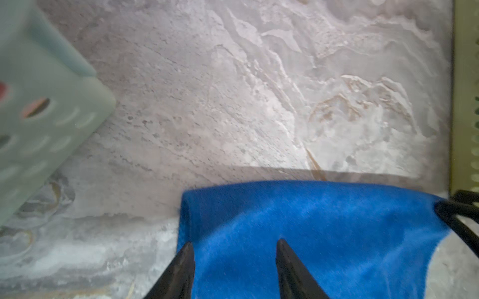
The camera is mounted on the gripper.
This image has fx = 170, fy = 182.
**Need the left-right offset of the royal blue towel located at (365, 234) wrt the fingertips. Measure in cm.**
12.9 right

**How far forward along the gripper's axis does the royal blue towel sit relative to the gripper's fingertips (cm)?**
5.0

